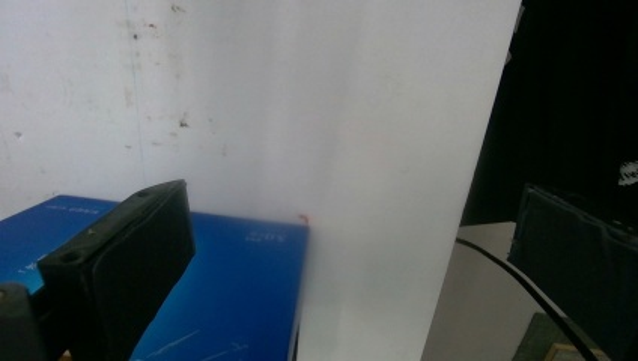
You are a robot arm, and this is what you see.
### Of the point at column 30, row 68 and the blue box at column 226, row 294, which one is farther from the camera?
the point at column 30, row 68

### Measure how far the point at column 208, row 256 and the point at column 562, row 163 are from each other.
395 mm

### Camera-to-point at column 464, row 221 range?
450 mm

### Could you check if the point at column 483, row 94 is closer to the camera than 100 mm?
no

